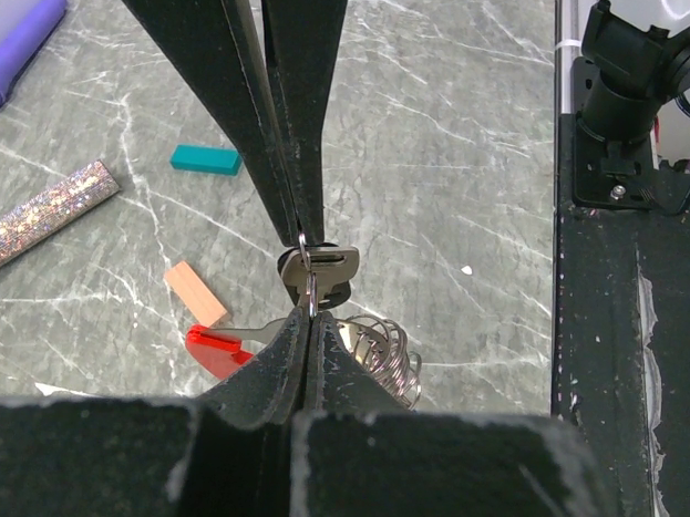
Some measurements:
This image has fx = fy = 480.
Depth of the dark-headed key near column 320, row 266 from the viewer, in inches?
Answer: 5.6 inches.
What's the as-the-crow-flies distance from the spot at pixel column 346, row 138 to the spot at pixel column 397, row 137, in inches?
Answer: 2.2 inches.
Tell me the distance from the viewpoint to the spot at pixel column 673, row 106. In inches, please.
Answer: 19.5 inches.
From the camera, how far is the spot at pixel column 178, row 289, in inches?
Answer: 17.1 inches.
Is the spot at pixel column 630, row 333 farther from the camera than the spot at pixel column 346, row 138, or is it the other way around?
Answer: The spot at pixel column 346, row 138.
